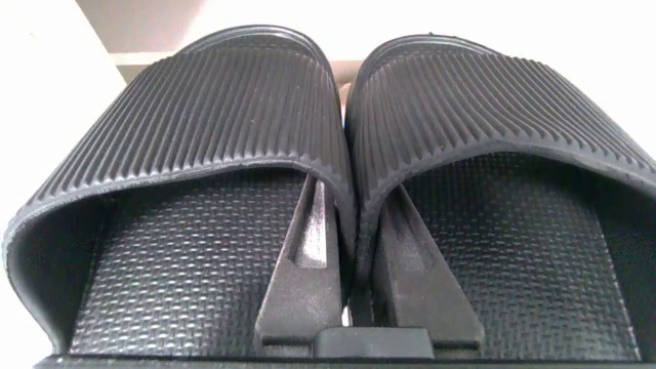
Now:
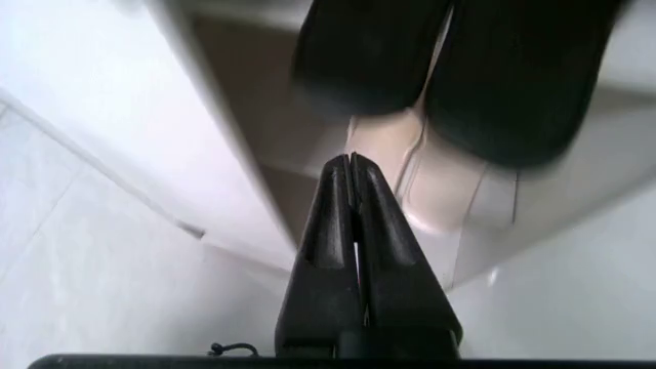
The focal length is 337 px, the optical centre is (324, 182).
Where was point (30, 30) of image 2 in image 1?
out of view
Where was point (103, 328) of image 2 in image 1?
out of view
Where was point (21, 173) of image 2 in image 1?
out of view
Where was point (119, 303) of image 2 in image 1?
out of view
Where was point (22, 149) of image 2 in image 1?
out of view
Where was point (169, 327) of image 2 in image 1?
out of view
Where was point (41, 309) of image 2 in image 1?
out of view
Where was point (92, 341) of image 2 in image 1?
out of view
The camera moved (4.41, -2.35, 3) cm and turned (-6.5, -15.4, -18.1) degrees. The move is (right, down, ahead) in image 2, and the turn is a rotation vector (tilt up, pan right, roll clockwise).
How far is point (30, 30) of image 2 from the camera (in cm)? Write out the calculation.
In image 1: out of view, so can't triangulate
Depth by eye ≈ 22.5 cm
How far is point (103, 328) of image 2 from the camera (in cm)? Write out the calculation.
In image 1: out of view, so can't triangulate
Depth by eye ≈ 77.0 cm
